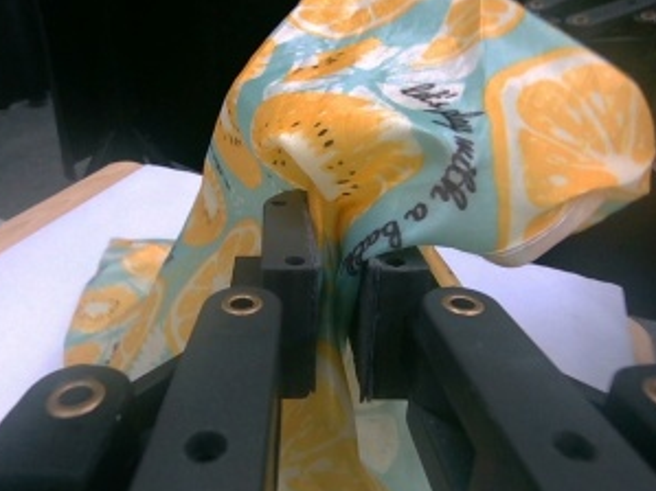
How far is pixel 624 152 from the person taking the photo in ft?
0.32

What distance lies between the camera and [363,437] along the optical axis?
10.4cm

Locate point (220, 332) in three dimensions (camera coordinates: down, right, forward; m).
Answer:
(0.013, -0.016, 0.070)

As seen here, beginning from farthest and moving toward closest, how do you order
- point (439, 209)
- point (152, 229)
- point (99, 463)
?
point (152, 229) → point (439, 209) → point (99, 463)

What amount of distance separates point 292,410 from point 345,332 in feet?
0.07

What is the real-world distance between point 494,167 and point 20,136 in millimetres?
2390

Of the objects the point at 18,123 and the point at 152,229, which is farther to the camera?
the point at 18,123

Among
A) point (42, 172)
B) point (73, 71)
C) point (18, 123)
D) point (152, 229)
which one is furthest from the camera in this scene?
point (18, 123)

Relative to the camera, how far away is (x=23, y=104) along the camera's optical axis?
7.303 ft

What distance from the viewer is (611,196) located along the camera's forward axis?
0.10 m

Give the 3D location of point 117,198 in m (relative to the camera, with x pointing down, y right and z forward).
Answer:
(-0.050, -0.223, 0.487)

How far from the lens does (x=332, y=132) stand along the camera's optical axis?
9.7 centimetres

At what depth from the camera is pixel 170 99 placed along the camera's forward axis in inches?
57.31

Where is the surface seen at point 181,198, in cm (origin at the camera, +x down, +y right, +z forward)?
(-5.0, -15.8, 49.9)

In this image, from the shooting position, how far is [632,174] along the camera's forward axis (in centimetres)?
9.7

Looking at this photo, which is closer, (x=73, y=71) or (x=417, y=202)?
(x=417, y=202)

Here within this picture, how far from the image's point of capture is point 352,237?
97 millimetres

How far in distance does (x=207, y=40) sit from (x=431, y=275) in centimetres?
140.8

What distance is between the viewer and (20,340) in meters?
0.32

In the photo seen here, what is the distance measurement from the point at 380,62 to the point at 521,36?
0.092ft

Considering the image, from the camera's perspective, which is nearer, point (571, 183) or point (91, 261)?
point (571, 183)

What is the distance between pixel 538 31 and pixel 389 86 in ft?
0.10

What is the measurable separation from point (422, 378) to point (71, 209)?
48.7 centimetres
